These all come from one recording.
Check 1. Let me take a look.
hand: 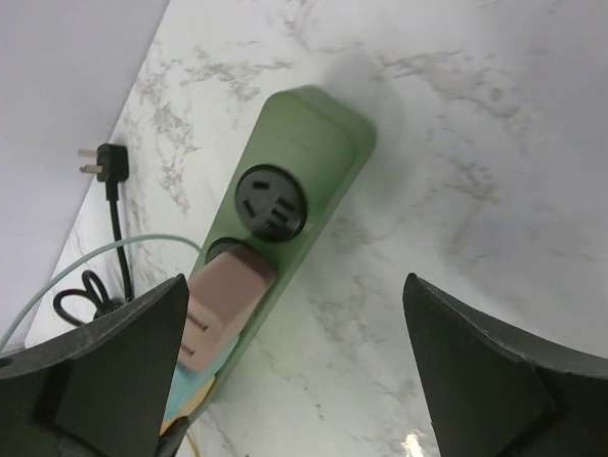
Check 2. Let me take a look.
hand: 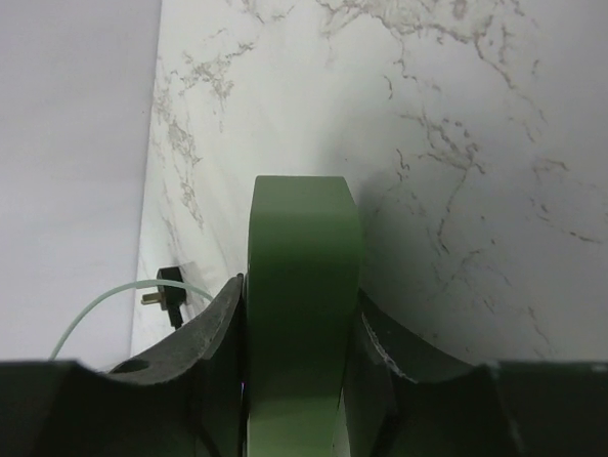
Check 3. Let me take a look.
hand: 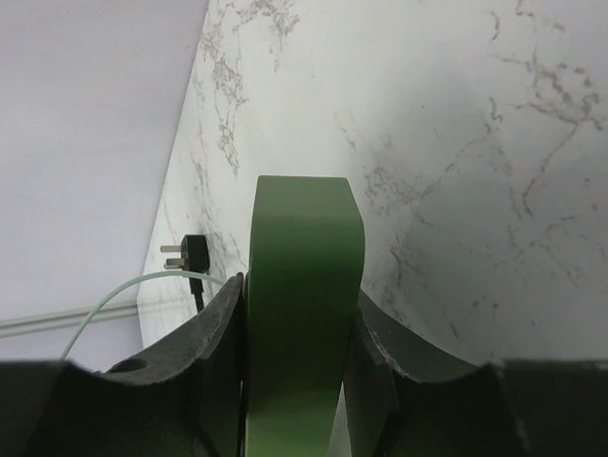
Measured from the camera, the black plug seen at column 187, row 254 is 360 millimeters away.
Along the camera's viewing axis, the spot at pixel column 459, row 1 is 114 millimeters out.
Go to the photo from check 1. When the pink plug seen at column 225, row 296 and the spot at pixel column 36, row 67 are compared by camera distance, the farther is the spot at pixel column 36, row 67.
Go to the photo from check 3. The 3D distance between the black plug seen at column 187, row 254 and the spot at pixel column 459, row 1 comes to 301 millimeters.
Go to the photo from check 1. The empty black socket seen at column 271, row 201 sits 175 millimeters from the camera.
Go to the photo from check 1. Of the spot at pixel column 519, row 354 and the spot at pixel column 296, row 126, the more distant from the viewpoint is the spot at pixel column 296, row 126.
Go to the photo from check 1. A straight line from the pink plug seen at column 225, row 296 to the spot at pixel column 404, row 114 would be 109 millimeters long.
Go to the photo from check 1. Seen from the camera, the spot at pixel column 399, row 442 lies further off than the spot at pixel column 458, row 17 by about 36 millimeters.
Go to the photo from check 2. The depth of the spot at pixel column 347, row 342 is 110 millimeters.
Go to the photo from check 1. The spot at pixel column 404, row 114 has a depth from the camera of 170 millimeters.
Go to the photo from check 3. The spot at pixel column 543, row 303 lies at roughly 100 millimeters from the camera.
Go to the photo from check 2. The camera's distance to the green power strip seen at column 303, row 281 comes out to 105 millimeters.
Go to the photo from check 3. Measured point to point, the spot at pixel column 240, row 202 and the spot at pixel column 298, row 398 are 180 millimeters apart.
